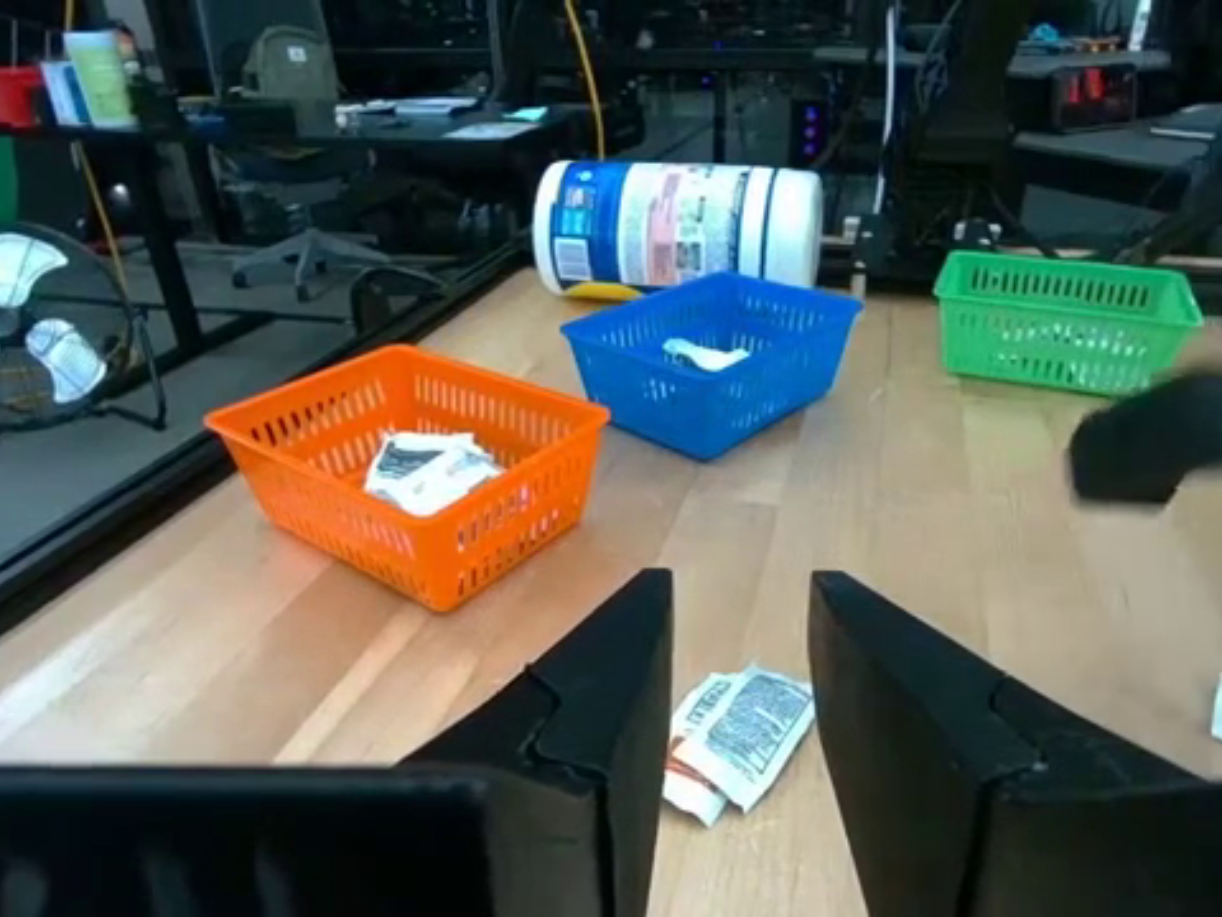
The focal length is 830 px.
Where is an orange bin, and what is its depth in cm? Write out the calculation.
Location: (301, 434)
Edge pixels: (213, 412), (571, 524)
Size in the image = √((571 − 213)² + (524 − 412)²) = 375 px
Real size ≈ 17.2 cm
Distance from the camera = focal length × real size / size in the image = 830 × 17.2 / 375 = 38.1 cm
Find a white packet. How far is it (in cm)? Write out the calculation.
Location: (739, 750)
Edge pixels: (718, 703), (788, 758)
Size in the image = √((788 − 718)² + (758 − 703)²) = 89 px
Real size ≈ 3.1 cm
Distance from the camera = focal length × real size / size in the image = 830 × 3.1 / 89 = 28.9 cm
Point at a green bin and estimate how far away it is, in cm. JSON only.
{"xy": [1055, 322], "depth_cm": 51.0}
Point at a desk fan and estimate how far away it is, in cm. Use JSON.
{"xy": [8, 342], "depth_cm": 196.5}
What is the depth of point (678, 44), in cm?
241.1
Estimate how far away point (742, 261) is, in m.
0.591
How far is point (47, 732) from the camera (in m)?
0.287
